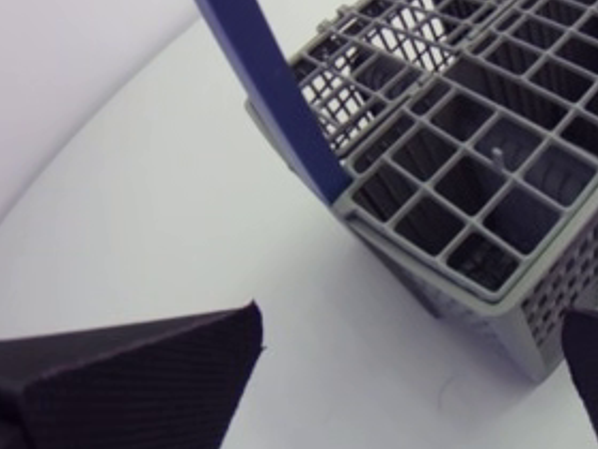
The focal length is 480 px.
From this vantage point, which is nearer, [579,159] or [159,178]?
[579,159]

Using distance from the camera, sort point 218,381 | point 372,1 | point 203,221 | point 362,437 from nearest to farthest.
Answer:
point 218,381
point 372,1
point 362,437
point 203,221

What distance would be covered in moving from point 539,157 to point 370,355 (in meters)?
0.16

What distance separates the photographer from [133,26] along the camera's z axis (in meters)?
0.58

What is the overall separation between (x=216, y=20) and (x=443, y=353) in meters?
0.19

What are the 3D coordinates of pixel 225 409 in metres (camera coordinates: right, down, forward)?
(-0.016, 0.037, 0.093)

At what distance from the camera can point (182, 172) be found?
42.7cm

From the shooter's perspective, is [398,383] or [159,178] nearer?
[398,383]

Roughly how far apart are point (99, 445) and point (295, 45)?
1.419ft

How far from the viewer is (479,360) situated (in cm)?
21.7

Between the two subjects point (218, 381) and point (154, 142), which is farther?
point (154, 142)

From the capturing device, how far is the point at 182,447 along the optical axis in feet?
0.26

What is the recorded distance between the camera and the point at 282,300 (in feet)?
0.98

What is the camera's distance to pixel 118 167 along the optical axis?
49.9 centimetres

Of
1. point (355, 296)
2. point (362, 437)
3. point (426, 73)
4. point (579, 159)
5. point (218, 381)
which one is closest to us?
point (218, 381)

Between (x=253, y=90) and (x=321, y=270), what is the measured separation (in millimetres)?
181

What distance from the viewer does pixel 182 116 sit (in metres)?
0.48

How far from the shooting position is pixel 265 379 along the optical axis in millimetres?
277

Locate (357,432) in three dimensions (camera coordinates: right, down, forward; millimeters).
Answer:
(26, 108, 233)

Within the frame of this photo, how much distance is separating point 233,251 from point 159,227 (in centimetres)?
9.8

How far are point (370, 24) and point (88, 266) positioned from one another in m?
0.36

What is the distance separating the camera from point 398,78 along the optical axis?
16.8 cm

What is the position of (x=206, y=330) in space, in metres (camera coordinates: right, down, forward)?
(-0.017, 0.019, 0.086)
